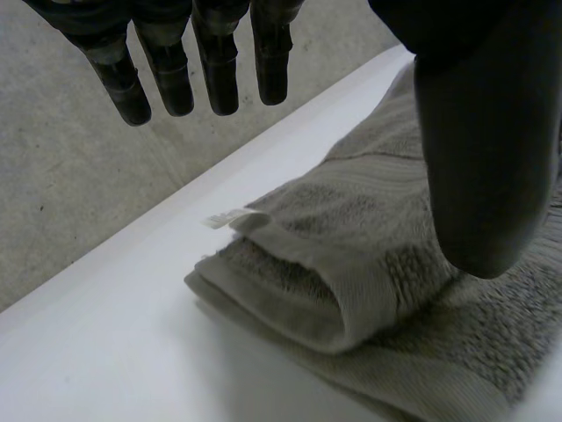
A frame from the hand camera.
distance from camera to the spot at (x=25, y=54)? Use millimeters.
515 mm

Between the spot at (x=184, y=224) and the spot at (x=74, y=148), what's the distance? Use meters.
0.260 m

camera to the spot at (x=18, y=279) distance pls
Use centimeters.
53.9 cm

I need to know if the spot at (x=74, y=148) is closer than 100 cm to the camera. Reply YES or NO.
YES

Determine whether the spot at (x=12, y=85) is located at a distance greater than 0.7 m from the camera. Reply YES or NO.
NO

